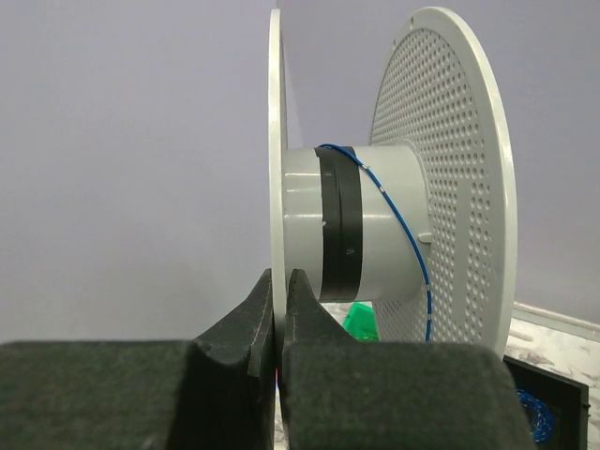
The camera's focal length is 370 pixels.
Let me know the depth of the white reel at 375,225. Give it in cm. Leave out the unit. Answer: 15.2
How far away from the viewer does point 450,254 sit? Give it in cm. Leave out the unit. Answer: 13.2
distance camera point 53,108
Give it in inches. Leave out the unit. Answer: 11.8
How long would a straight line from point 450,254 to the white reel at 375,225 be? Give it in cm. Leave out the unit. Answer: 3.3
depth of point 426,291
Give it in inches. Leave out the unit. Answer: 6.0
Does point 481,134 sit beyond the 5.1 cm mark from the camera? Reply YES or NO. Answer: YES
